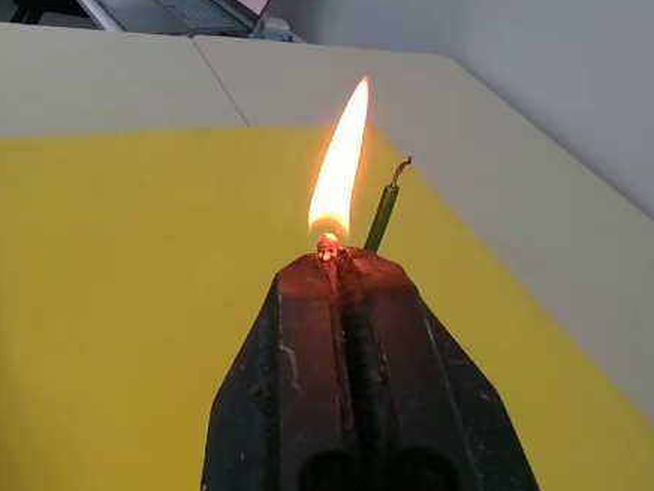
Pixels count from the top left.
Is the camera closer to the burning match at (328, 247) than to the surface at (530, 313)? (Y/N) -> Y
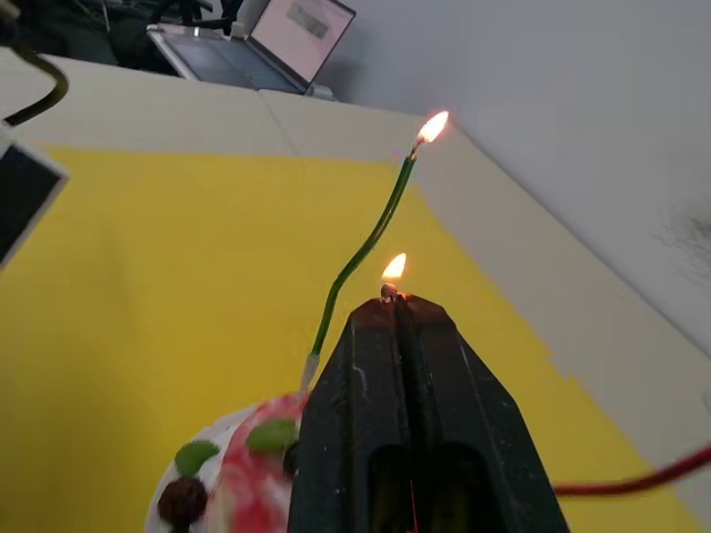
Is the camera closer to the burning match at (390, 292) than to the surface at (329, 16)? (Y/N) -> Y
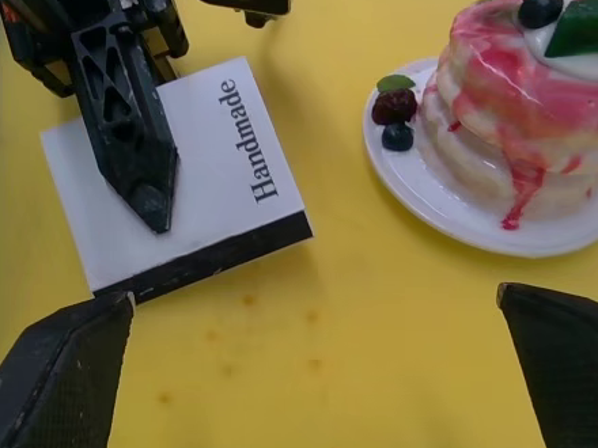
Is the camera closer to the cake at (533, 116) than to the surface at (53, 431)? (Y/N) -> N
